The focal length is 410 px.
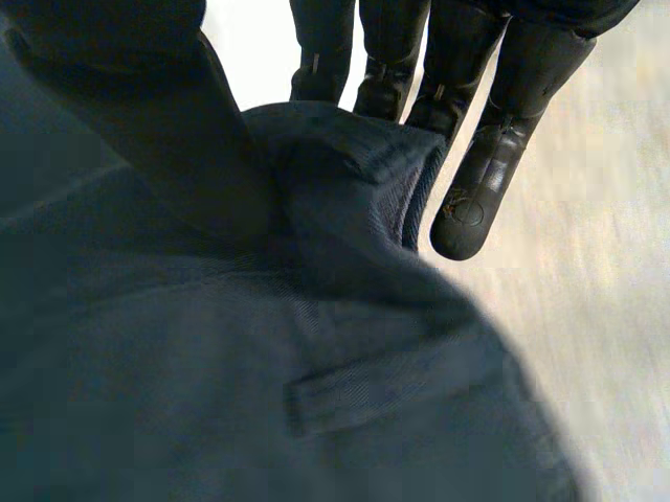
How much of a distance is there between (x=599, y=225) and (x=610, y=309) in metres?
0.125

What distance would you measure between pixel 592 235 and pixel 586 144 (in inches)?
6.17

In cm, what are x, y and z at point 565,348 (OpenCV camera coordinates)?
(32.3, 13.9, 56.3)

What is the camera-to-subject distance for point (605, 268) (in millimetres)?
573

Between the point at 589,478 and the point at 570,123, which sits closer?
the point at 589,478

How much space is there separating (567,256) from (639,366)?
0.168 metres

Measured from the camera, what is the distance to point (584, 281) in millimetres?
580

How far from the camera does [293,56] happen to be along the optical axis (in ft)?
1.683

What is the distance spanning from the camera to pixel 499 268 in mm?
649

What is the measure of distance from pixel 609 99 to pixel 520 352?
0.431 meters

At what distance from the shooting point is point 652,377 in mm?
503

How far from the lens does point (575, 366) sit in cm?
54.9

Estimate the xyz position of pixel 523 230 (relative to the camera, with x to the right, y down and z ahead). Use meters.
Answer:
(0.305, -0.027, 0.651)

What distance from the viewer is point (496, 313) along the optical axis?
2.054 feet

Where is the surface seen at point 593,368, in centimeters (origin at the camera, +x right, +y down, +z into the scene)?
(34.5, 16.0, 53.8)

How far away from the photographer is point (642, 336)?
1.718ft

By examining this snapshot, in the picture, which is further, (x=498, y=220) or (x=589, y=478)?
(x=498, y=220)

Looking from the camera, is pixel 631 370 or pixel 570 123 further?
pixel 570 123

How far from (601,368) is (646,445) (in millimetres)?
93

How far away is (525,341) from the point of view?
0.592 metres

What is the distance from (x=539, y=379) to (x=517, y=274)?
155 millimetres
